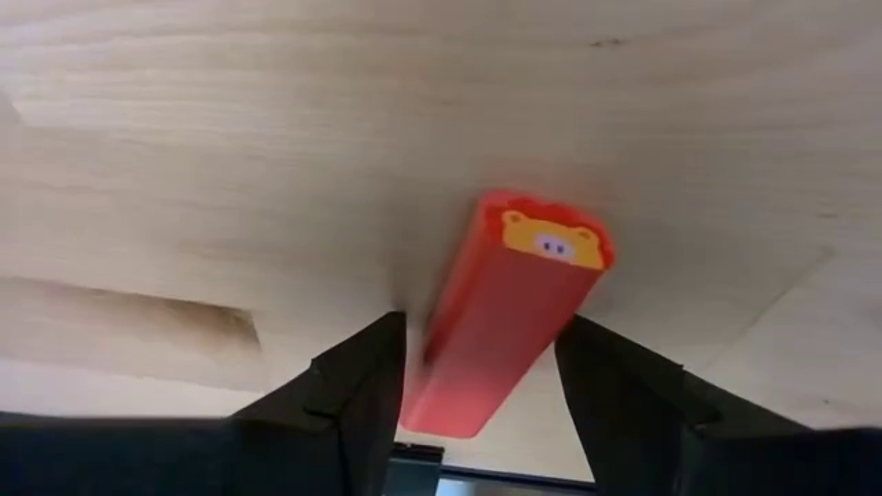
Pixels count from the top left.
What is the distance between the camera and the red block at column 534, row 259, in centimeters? 7.9
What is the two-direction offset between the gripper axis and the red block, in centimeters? right: 0.5, up: 2.6
